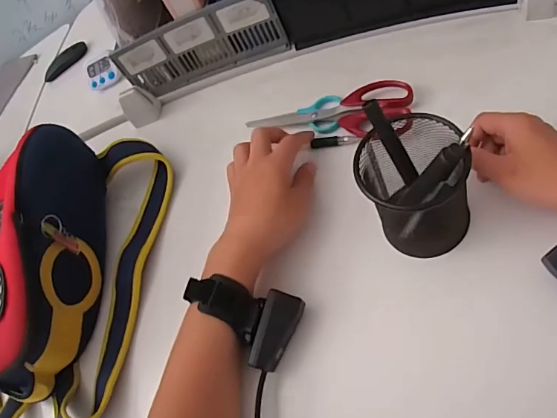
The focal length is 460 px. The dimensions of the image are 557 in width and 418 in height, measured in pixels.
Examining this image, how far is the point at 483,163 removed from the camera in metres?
0.365

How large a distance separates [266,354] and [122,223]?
0.272 metres

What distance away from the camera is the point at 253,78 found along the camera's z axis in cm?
58.7

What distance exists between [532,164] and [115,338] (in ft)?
1.449

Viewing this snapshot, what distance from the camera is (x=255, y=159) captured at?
43.6 cm

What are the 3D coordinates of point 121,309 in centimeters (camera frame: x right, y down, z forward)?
(-17.7, 10.2, 47.6)

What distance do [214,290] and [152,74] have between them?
1.214 ft

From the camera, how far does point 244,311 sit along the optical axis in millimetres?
374

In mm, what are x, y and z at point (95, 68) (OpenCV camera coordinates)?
(-310, -233, 688)

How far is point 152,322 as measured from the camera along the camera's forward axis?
464 millimetres

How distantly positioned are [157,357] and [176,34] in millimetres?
384

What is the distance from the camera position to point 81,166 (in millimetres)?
548

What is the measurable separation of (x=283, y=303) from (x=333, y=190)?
0.432 feet

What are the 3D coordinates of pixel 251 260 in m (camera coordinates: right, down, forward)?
(-0.023, 0.042, 0.379)

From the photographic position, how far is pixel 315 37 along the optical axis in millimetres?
568

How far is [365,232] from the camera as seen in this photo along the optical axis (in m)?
0.416

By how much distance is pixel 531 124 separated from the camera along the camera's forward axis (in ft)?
1.092
